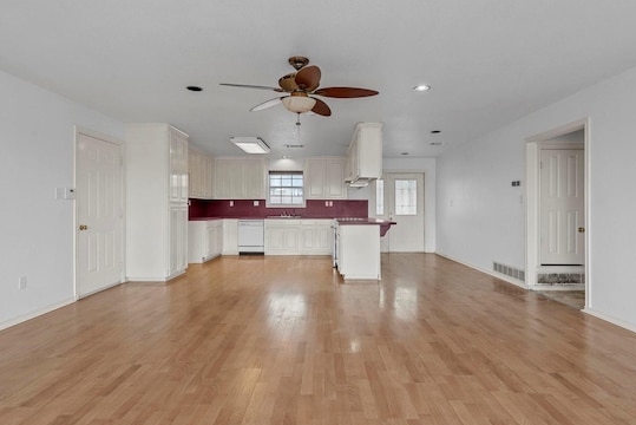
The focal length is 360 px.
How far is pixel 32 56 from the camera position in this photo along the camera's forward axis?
312 cm

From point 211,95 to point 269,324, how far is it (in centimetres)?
269

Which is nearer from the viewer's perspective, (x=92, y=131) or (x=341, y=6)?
(x=341, y=6)

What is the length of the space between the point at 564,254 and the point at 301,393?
4.74 m

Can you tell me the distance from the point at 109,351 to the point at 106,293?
93.1 inches

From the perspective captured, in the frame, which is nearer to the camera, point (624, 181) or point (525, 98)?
point (624, 181)

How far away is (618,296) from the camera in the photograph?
3.59 m

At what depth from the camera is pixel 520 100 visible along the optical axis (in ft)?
14.5

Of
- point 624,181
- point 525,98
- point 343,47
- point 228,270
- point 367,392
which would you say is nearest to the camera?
point 367,392

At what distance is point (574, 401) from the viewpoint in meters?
2.15

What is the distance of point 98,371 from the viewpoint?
2.60 m

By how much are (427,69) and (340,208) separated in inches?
237

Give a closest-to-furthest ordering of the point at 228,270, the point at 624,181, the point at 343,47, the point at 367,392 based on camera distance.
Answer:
the point at 367,392, the point at 343,47, the point at 624,181, the point at 228,270

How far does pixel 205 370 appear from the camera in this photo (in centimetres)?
260

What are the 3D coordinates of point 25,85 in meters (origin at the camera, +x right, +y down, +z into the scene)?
(-3.08, -1.34, 3.75)

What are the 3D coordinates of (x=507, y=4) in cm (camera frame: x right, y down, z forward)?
(125, -137, 229)

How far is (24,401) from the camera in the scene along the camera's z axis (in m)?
2.20

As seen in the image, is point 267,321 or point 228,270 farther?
point 228,270

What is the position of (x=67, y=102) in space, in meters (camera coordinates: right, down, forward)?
(-3.07, -1.36, 4.37)

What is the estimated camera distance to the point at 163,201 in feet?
18.4

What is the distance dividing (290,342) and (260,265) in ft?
14.3

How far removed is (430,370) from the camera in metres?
2.58

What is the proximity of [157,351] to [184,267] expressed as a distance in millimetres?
3652
